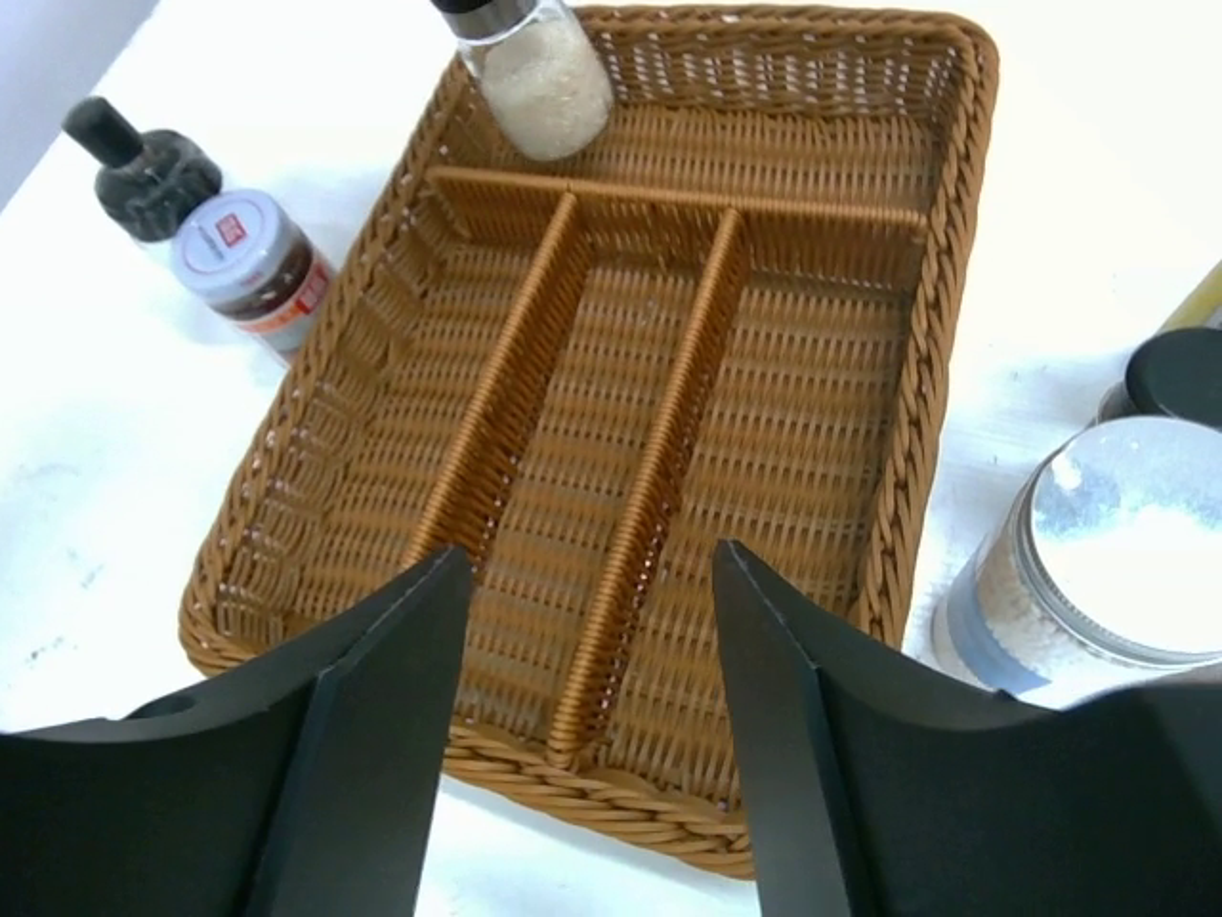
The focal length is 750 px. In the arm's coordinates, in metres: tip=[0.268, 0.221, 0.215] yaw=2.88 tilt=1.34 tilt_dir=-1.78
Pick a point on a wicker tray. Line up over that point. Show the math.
Wicker tray: at (608, 362)
Spot straight below the gripper: (710, 705)
Offset right in the picture ≈ -0.040 m
Offset up in the picture ≈ 0.172 m
Picture right, in the arm's axes = (cos(yaw), sin(yaw)) = (cos(2.88), sin(2.88)) = (-0.966, 0.259)
Picture up, in the arm's axes = (-sin(yaw), cos(yaw)) = (-0.259, -0.966)
Move = offset right · picture right + offset up · picture up = -0.040 · (-0.966, 0.259) + 0.172 · (-0.259, -0.966) = (-0.006, -0.177) m
Target = tip + move = (0.268, 0.221) + (-0.006, -0.177) = (0.262, 0.044) m
Length of the move = √((-0.006)² + (-0.177)²) = 0.177 m
Lined up before moving (within 0.02 m)? 0.177 ≥ 0.02, so no
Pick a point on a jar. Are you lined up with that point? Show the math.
Jar: at (537, 67)
Spot straight below the gripper: (710, 705)
Offset right in the picture ≈ -0.047 m
Offset up in the picture ≈ 0.272 m
Picture right, in the arm's axes = (cos(yaw), sin(yaw)) = (cos(2.88), sin(2.88)) = (-0.966, 0.259)
Picture up, in the arm's axes = (-sin(yaw), cos(yaw)) = (-0.259, -0.966)
Move = offset right · picture right + offset up · picture up = -0.047 · (-0.966, 0.259) + 0.272 · (-0.259, -0.966) = (-0.025, -0.275) m
Target = tip + move = (0.268, 0.221) + (-0.025, -0.275) = (0.243, -0.054) m
Length of the move = √((-0.025)² + (-0.275)²) = 0.276 m
Lined up (within 0.02 m)? 0.276 ≥ 0.02, so no
